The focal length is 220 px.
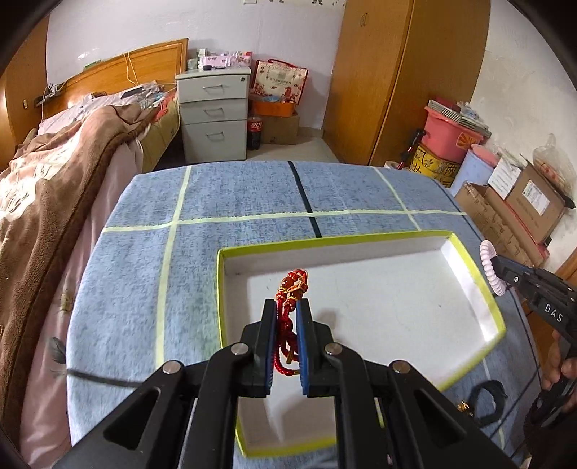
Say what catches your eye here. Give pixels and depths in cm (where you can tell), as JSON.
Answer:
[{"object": "black band", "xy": [487, 397]}, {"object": "blue tablecloth", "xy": [144, 271], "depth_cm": 17.8}, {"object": "shallow tray", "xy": [469, 259], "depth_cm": 19.9}, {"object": "red beaded bracelet", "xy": [291, 288]}]

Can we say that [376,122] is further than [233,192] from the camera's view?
Yes

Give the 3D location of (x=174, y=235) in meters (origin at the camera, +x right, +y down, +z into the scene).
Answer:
(-0.116, -0.014, 0.211)

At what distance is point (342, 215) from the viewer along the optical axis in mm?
260

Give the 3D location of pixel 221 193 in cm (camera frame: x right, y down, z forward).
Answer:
(-7.9, -6.8, 26.3)

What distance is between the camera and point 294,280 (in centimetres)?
13.5

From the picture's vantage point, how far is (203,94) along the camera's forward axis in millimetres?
888

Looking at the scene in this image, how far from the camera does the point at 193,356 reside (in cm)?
14.0

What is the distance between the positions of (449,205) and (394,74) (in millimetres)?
769

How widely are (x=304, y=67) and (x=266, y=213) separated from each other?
1.58 meters

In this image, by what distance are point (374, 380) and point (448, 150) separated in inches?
44.27

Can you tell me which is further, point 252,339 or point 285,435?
point 285,435

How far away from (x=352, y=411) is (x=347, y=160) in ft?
4.58

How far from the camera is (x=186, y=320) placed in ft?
0.52

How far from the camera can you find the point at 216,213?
0.24m

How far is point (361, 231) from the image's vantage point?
246 mm

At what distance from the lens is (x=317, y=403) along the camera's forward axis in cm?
12.8

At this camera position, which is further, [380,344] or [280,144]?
[280,144]
